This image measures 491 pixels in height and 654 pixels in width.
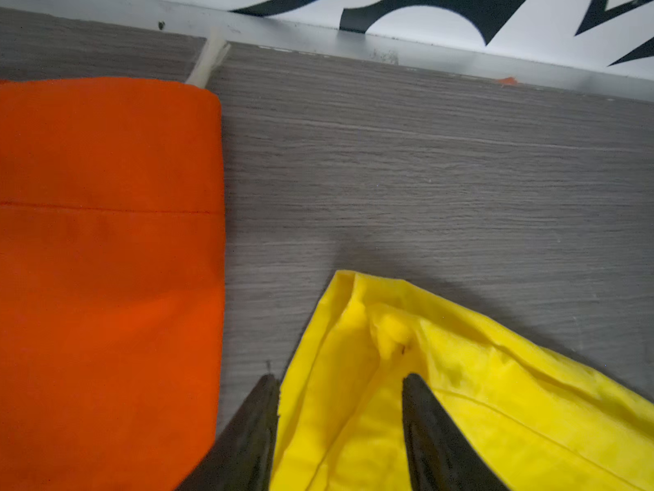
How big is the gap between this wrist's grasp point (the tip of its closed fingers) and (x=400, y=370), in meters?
0.055

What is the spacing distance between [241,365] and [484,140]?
0.681ft

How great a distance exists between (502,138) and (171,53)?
0.721 ft

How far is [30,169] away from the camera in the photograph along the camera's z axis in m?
0.115

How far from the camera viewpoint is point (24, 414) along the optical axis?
0.396ft

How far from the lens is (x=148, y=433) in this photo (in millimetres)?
129

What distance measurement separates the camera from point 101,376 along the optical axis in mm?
125

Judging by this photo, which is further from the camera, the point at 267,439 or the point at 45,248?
the point at 45,248

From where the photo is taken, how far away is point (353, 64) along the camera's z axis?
6.87 inches

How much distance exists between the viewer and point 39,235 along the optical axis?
115 mm

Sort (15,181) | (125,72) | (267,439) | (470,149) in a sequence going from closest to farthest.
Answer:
(267,439) → (15,181) → (125,72) → (470,149)

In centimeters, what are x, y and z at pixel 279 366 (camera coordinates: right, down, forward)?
(-2.6, 6.3, 15.8)

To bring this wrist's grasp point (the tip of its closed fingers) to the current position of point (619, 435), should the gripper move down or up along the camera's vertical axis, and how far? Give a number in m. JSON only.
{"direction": "down", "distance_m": 0.067}

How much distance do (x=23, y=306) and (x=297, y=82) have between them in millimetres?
165

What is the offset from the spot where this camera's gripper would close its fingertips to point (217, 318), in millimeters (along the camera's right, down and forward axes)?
(-56, -15, 41)

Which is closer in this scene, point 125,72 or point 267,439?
point 267,439

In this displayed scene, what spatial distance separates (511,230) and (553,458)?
0.136 m

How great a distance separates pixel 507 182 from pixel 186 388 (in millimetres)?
227

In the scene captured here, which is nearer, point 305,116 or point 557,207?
point 305,116

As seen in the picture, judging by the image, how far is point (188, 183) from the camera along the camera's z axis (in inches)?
5.09

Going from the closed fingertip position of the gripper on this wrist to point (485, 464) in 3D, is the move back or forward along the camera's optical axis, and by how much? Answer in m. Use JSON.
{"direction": "back", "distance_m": 0.035}

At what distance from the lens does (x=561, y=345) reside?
188 mm

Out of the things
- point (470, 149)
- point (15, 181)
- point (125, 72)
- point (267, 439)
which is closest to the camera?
point (267, 439)

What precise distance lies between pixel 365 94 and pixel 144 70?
12.8cm

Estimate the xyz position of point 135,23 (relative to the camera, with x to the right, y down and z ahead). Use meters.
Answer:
(-0.108, -0.117, 0.155)

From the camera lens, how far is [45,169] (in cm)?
11.6

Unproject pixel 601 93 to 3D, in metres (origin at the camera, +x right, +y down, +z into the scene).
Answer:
(0.221, -0.114, 0.207)
